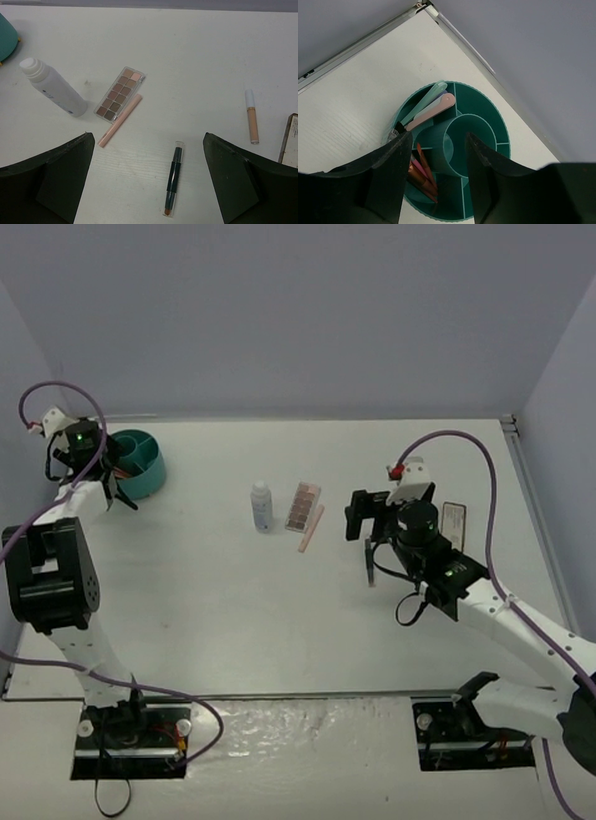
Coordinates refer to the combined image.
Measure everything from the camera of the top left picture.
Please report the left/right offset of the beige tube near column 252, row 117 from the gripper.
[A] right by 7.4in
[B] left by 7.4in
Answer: A
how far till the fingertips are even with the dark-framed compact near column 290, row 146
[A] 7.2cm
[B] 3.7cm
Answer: A
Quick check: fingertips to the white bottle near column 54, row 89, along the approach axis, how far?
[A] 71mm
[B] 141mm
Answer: B
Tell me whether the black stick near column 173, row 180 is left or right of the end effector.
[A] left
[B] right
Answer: B
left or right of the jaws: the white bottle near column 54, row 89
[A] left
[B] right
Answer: A
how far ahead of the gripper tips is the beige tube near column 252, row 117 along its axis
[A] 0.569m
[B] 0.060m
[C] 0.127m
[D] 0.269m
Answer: C
